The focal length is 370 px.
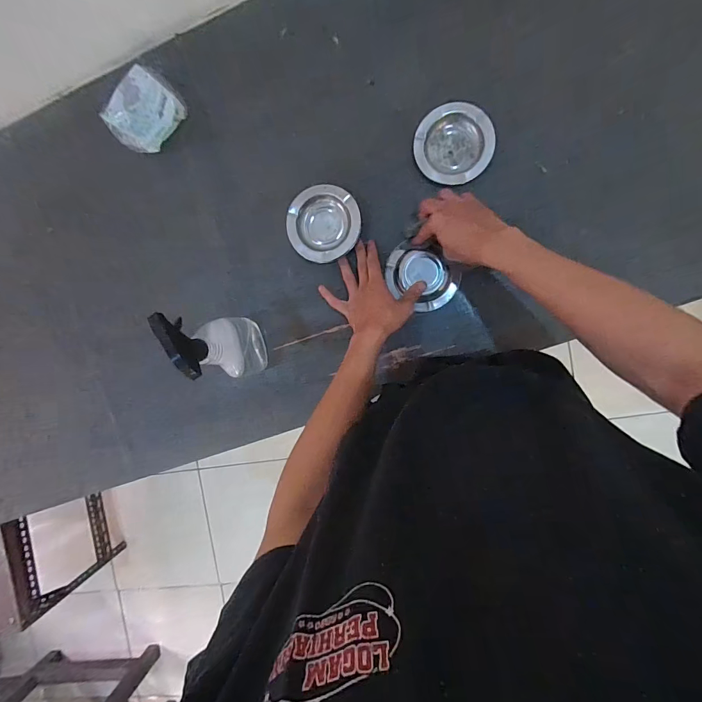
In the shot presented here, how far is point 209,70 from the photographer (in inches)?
24.26

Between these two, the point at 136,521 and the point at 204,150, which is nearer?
the point at 204,150

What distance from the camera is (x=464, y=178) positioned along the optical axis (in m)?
0.574

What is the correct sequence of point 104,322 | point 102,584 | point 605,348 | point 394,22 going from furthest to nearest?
point 102,584, point 104,322, point 394,22, point 605,348

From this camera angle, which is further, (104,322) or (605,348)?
(104,322)

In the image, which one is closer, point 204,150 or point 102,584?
point 204,150

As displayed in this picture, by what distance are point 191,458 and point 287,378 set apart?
229 mm

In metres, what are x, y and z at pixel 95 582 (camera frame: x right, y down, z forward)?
(-1.050, 0.950, 1.517)

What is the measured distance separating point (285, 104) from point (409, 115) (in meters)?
0.216

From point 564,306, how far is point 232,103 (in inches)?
24.26

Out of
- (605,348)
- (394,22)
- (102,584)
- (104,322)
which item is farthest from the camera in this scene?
(102,584)

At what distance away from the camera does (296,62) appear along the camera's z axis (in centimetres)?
61.3

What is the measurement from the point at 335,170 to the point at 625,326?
0.492 m

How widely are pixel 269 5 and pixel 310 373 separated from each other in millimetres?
597

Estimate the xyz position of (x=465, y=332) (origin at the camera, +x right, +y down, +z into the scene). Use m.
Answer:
(0.185, -0.029, 0.594)

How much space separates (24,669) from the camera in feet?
5.588

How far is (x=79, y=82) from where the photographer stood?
2.132 ft

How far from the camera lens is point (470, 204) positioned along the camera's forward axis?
506mm

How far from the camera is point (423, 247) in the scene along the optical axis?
0.578 metres

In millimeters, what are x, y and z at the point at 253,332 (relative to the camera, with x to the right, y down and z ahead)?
(-165, -32, 624)

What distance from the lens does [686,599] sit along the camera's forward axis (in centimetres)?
25.4

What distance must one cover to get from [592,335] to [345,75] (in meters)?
0.552

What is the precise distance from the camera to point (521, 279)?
1.439 feet
